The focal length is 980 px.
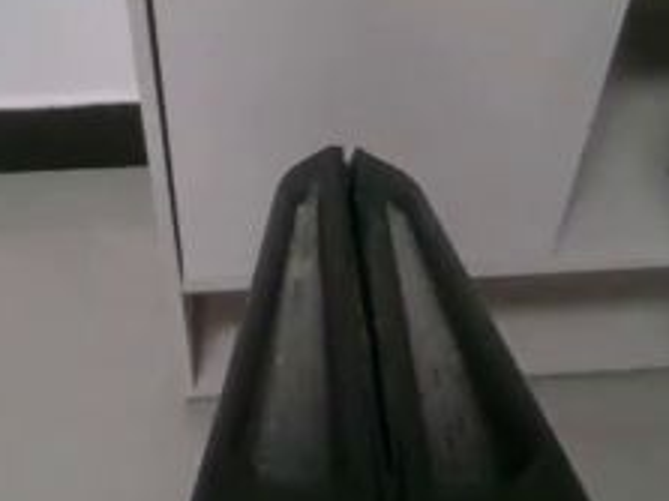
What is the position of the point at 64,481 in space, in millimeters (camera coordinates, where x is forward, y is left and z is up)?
(758, 215, -182)

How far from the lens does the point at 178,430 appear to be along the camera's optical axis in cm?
79.0

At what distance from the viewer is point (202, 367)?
2.596ft

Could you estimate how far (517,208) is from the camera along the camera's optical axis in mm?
682

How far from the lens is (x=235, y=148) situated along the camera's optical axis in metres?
0.60

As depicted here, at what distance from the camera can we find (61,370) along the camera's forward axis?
81.2 centimetres

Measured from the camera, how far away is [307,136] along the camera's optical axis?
600 millimetres

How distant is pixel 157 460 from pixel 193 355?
89 millimetres

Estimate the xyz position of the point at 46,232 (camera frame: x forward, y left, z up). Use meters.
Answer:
(0.885, 0.269, 0.017)

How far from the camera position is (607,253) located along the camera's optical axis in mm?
738

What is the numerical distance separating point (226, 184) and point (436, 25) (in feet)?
0.55

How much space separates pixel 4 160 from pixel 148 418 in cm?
30.5

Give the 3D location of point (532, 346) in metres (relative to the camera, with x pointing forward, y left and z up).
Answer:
(0.852, -0.166, -0.081)

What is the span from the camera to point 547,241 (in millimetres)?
713

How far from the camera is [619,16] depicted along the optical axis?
1.867ft
